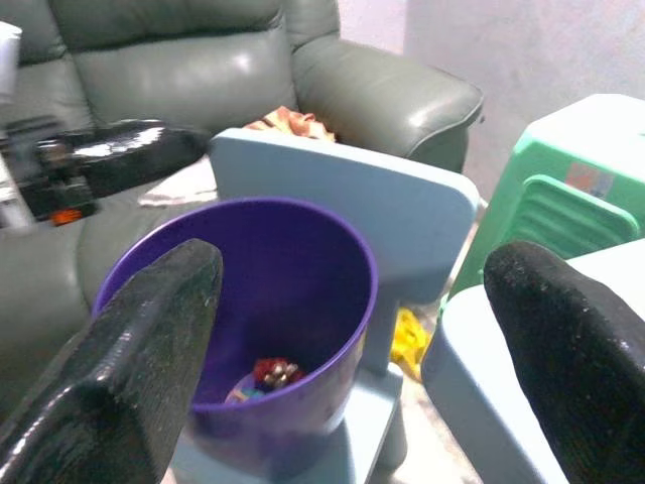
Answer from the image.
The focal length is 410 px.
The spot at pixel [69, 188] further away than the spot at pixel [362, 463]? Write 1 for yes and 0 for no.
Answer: 0
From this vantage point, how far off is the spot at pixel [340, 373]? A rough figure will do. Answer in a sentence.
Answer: It's roughly 0.38 m from the lens.
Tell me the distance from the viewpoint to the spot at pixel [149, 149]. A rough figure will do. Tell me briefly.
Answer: Maybe 0.23 m.
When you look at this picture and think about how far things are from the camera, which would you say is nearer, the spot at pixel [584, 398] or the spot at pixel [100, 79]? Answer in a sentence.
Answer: The spot at pixel [584, 398] sits closer.
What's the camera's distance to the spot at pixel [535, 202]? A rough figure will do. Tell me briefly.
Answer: Approximately 0.67 m.
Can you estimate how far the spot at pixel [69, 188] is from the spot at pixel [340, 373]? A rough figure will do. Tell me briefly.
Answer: Somewhere around 0.27 m.
